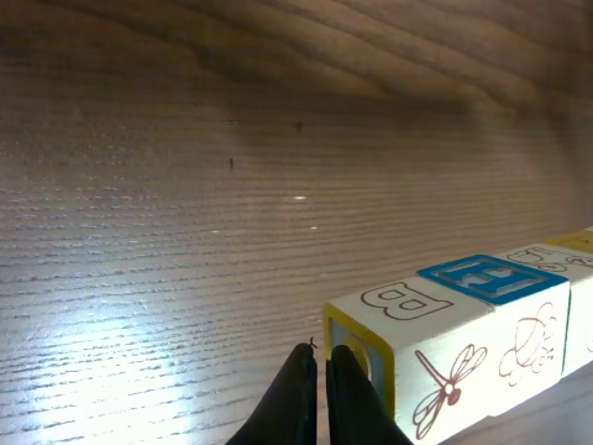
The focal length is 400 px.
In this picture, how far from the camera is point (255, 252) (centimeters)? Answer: 19.6 centimeters
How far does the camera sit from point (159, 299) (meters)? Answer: 0.180 meters
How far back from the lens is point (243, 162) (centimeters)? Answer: 18.7 centimeters
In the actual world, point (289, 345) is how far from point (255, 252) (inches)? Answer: 2.2 inches
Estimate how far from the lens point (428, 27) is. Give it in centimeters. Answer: 22.0 centimeters
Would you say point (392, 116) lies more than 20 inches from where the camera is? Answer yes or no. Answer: No
